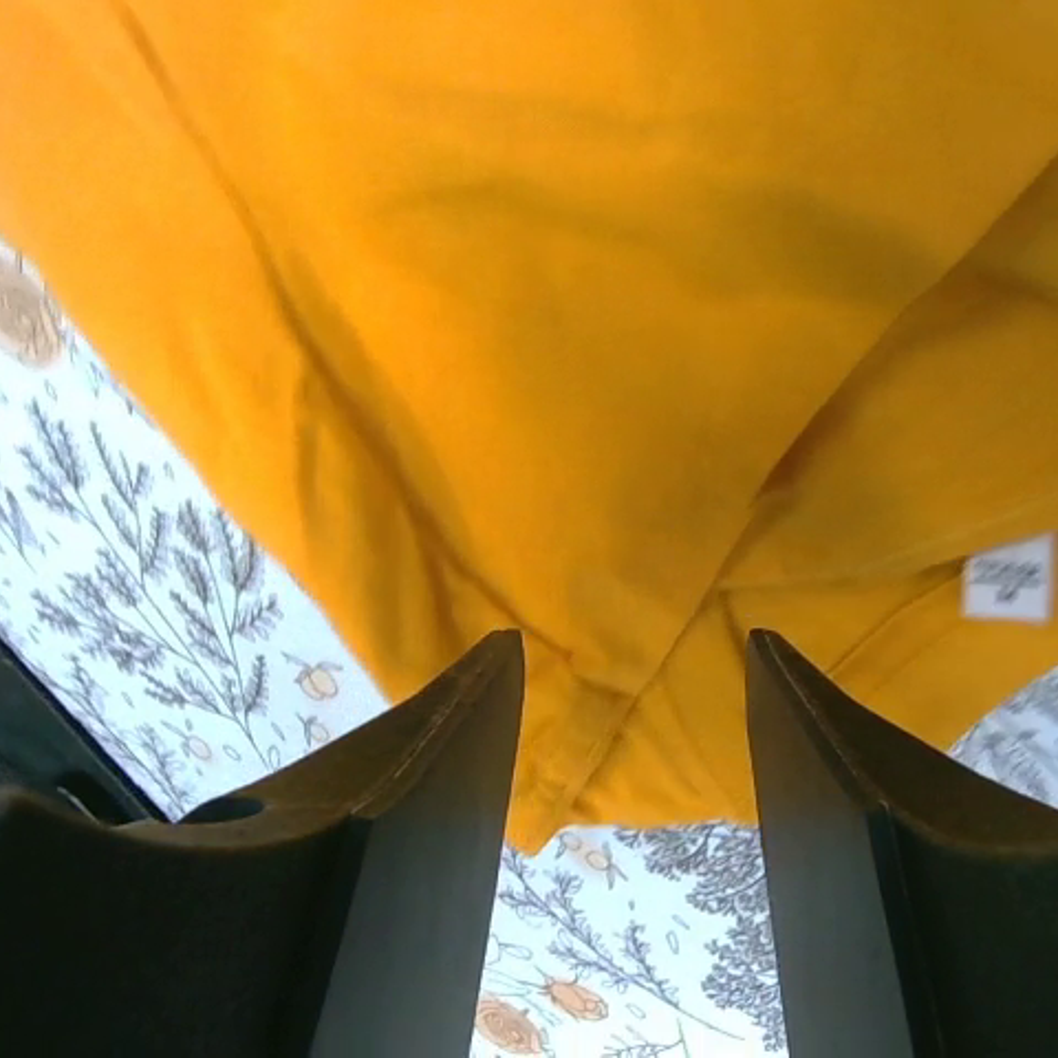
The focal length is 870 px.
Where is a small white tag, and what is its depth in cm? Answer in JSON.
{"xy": [1008, 583], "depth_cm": 15.0}
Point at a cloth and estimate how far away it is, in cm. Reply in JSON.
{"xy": [631, 331], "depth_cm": 14.7}
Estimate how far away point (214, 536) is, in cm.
22.7
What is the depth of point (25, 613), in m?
0.272
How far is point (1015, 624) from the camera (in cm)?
15.5
